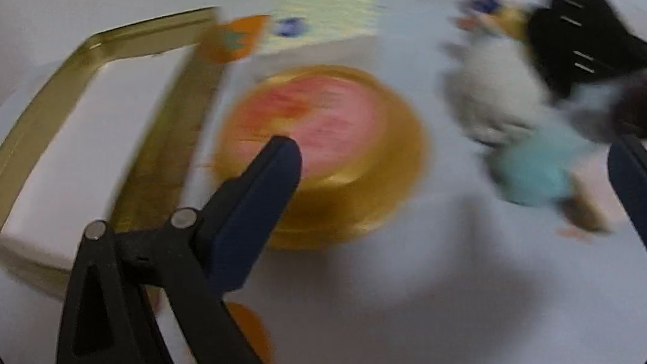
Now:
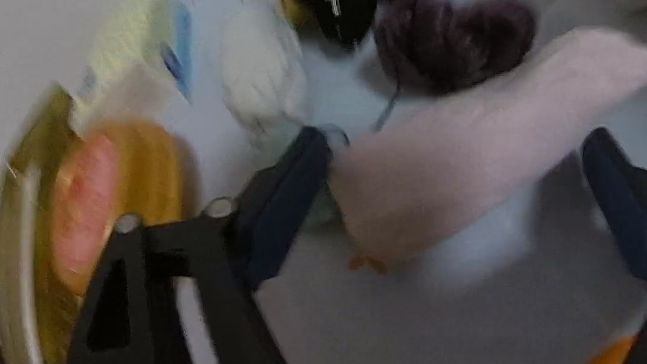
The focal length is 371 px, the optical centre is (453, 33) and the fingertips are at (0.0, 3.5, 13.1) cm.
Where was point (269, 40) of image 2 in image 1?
[527, 69]
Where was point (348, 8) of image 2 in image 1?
[588, 73]
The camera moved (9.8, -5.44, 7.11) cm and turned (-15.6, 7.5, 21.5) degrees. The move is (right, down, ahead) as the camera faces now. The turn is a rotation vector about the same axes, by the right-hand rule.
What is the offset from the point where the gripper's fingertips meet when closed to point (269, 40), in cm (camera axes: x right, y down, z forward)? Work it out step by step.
Same point in image 1: (527, 69)
Lens distortion: too large to triangulate
Estimated depth ≈ 16.8 cm
Right of the camera ≈ -9.1 cm
Down from the camera ≈ 0.3 cm
From the fingertips = (right, down, depth) - fingertips = (-9.1, 0.3, 16.8) - (0.0, 3.5, 13.1) = (-9.1, -3.2, 3.7) cm
Between the fingers? no
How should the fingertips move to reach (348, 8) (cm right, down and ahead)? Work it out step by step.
Same point in image 1: (588, 73)
Lens distortion: small
With the camera's turn undone = (588, 73) rotated by (15.6, -7.5, -21.5) degrees = (525, -69)
Disparity in x = 525 - 348 = 177 px
Pixels from centre = 525 - 453 = 72 px
Depth = (focal length * move right - pixels from centre * move ahead) / disparity = (371 * 9.8 - 72 * 7.11) / 177 = (3635.8 - 511.92) / 177 = 3123.88 / 177 = 17.6 cm
Right of the camera ≈ -5.2 cm
Down from the camera ≈ -1.2 cm
From the fingertips = (right, down, depth) - fingertips = (-5.2, -1.2, 17.6) - (0.0, 3.5, 13.1) = (-5.2, -4.7, 4.5) cm
Between the fingers? no
